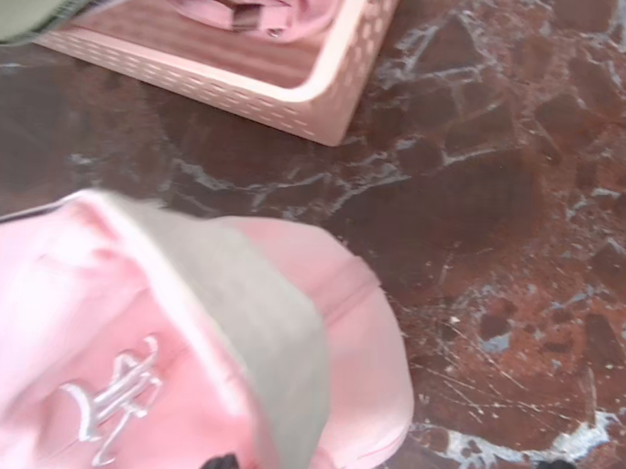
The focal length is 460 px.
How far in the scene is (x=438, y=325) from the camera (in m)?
0.259

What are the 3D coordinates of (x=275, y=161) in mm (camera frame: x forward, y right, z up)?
(307, -22, 45)

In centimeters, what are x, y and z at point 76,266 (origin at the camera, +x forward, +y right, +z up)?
(14.6, -6.6, -0.8)

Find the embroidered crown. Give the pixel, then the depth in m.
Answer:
(26,355), 0.158 m

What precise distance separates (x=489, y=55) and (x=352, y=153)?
0.106 meters

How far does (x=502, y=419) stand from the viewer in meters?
0.240

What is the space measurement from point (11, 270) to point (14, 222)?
0.014m

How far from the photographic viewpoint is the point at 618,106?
25.0 cm

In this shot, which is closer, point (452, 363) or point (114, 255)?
point (114, 255)

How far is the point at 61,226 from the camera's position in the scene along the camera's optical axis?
0.463ft

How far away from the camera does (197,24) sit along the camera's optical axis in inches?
13.09

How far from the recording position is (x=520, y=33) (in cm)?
27.5

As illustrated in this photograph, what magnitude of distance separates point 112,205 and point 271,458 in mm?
74

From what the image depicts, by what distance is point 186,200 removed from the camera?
32.0 centimetres

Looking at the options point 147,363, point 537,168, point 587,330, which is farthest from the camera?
point 537,168

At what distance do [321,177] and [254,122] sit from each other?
0.200 ft

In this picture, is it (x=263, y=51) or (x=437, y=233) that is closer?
(x=437, y=233)

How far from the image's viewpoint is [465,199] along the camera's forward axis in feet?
0.874
